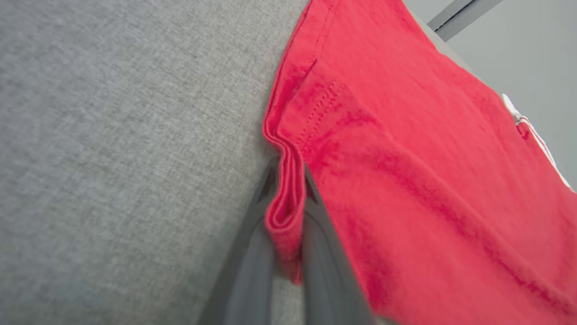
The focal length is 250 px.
Is point (x=77, y=153) in excess of 0.2 m from the lens?
Nope.
Along the viewing direction, how far away is point (x=253, y=27), in m?
0.121
what is distance of point (x=179, y=85) to the camera
I need it in m.
0.091
In this image, which is closer: point (x=51, y=58) or point (x=309, y=146)?
point (x=51, y=58)
point (x=276, y=21) further than 0.09 m from cam
Yep.
how far away is point (x=309, y=146) from point (x=253, y=27)
I need it in m.
0.067
Give an estimate of the distance between point (x=276, y=21) and point (x=51, y=58). I need it in m.
0.101
What is the depth value of point (x=27, y=6), in m?
0.074
